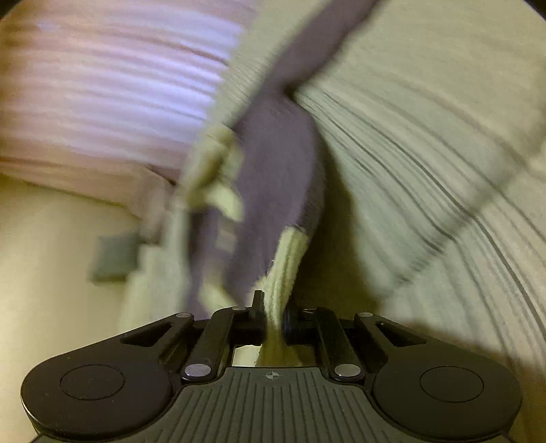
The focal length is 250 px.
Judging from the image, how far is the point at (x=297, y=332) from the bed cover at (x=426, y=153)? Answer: About 4.2 inches.
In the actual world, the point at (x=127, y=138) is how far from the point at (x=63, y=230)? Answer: About 34.9 inches.
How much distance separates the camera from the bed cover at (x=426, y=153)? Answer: About 4.3 inches.
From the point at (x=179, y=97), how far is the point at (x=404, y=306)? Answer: About 73.8 inches.
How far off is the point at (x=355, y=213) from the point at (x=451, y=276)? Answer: About 3.1 inches.
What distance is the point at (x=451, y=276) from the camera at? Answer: About 3.4 inches.
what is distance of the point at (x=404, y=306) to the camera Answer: About 4.2 inches.
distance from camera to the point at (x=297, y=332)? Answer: About 3.4 inches.
